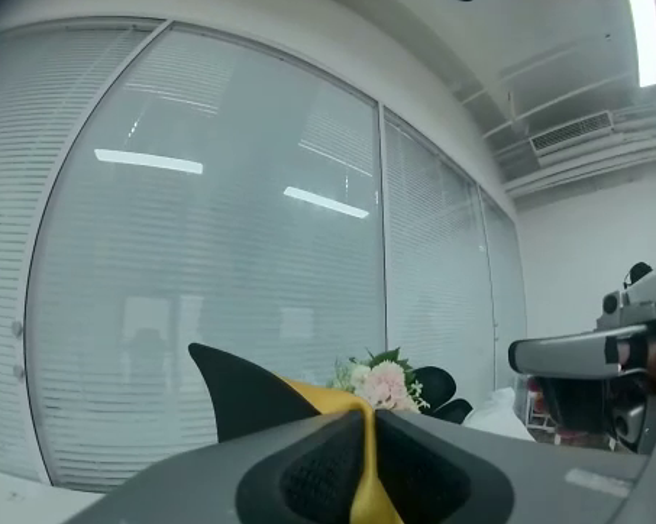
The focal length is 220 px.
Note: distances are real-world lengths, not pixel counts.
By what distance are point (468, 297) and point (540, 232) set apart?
187.9 cm

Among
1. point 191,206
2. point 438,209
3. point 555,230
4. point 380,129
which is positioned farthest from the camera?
point 555,230

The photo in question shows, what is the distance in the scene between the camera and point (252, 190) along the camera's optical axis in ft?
2.112

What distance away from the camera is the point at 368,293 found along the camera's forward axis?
2.454 feet

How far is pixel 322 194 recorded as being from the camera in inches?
29.88

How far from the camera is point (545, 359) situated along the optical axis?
9.2 cm

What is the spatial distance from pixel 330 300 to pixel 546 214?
2863 mm

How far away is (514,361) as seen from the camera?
110 millimetres

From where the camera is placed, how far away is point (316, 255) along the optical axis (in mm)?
691

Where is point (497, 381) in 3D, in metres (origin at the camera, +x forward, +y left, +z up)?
(1.097, -1.183, -0.822)

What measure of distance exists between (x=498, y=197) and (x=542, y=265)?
924 mm

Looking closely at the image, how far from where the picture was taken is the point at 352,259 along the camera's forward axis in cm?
75.3

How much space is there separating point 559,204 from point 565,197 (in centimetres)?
12.9

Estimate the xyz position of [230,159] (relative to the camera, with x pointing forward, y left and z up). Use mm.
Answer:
(631, 290, 304)

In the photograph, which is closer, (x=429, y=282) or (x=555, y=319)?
(x=429, y=282)

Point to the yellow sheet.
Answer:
(372, 513)

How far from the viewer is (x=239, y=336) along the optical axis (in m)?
0.528

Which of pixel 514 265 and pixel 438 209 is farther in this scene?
pixel 514 265
